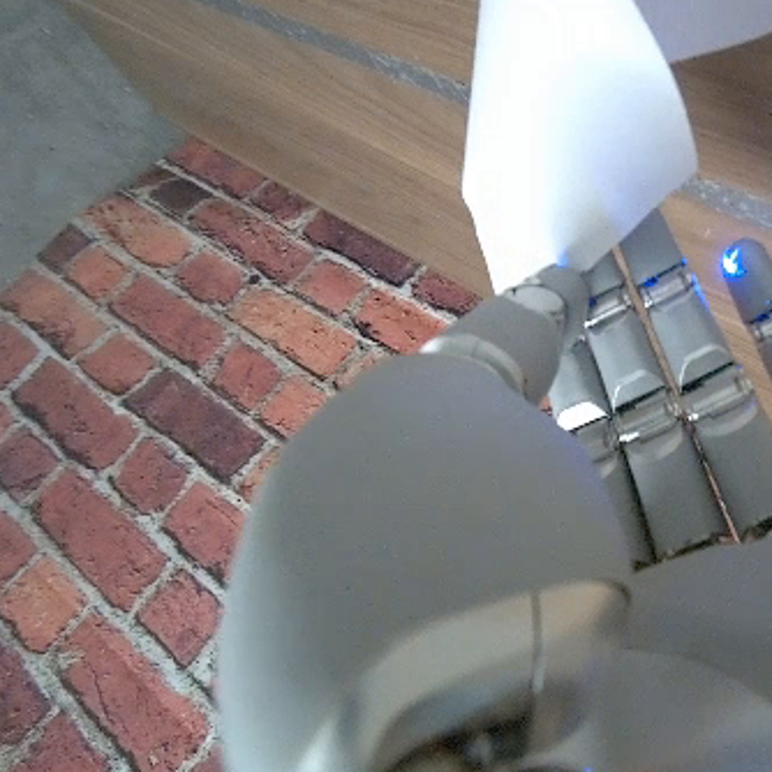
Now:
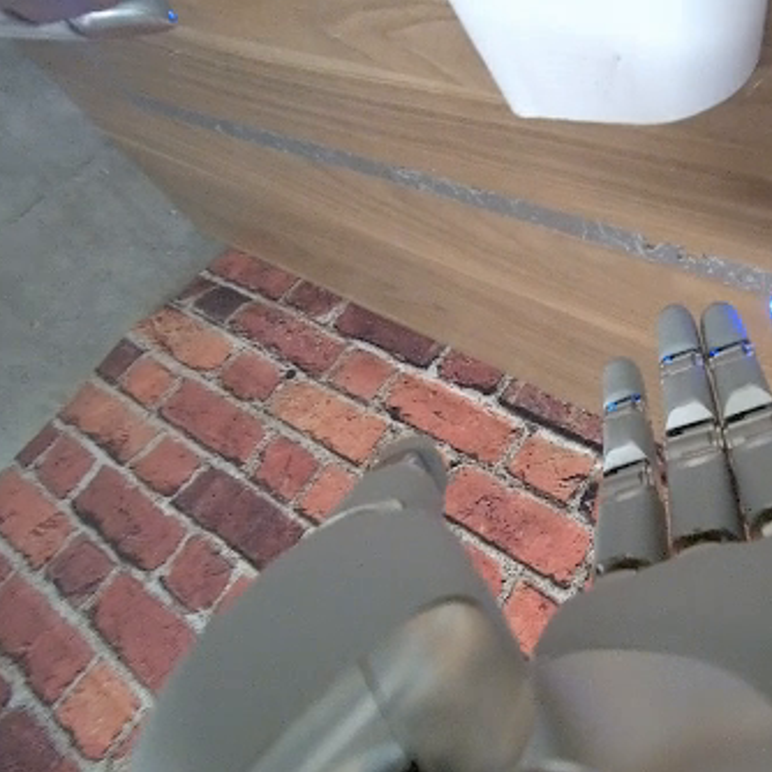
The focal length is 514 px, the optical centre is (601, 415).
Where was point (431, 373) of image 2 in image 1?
[404, 291]
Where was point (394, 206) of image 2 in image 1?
[371, 99]
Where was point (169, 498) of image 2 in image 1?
[120, 397]
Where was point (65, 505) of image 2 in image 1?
[5, 395]
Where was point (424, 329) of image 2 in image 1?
[399, 244]
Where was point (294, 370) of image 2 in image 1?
[258, 276]
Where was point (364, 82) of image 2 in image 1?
out of view
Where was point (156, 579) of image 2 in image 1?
[105, 478]
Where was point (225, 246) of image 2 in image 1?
[185, 133]
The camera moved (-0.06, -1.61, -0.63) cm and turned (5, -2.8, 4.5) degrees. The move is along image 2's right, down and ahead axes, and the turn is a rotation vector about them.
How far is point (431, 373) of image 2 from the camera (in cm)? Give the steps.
Match in image 1: (404, 291)
Lens distortion: small, but non-square pixels can throw off triangulation
Depth by eye ≈ 65.1 cm
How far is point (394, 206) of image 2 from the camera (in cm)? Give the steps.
Match in image 1: (371, 99)
Lens distortion: small, but non-square pixels can throw off triangulation
Depth by eye ≈ 45.5 cm
